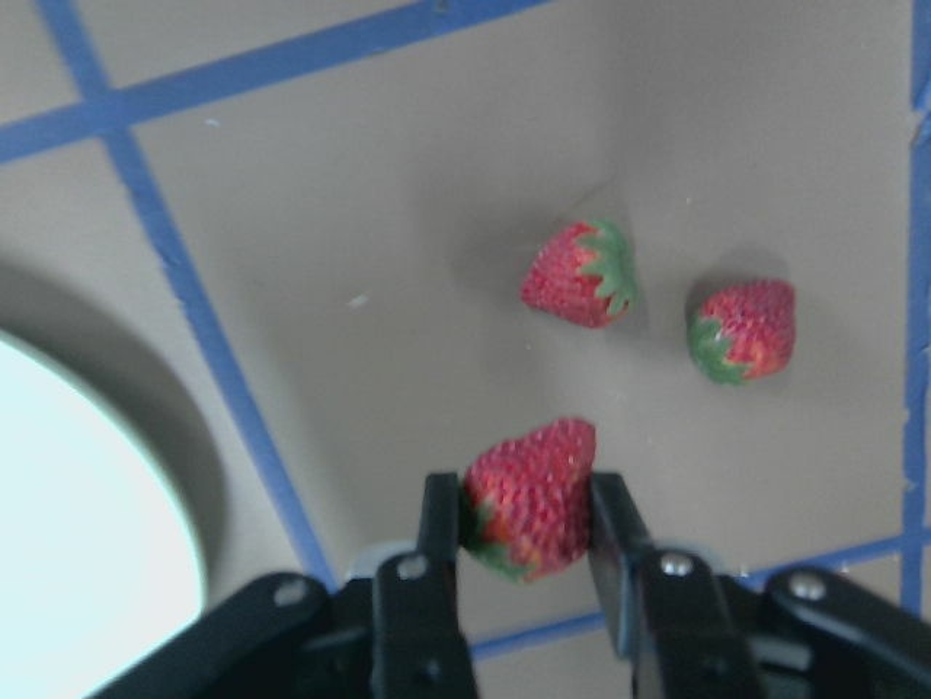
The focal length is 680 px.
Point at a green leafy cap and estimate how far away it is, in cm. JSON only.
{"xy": [501, 558], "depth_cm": 14.4}
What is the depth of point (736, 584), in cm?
11.4
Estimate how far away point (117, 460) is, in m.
0.222
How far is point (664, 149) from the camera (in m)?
0.210
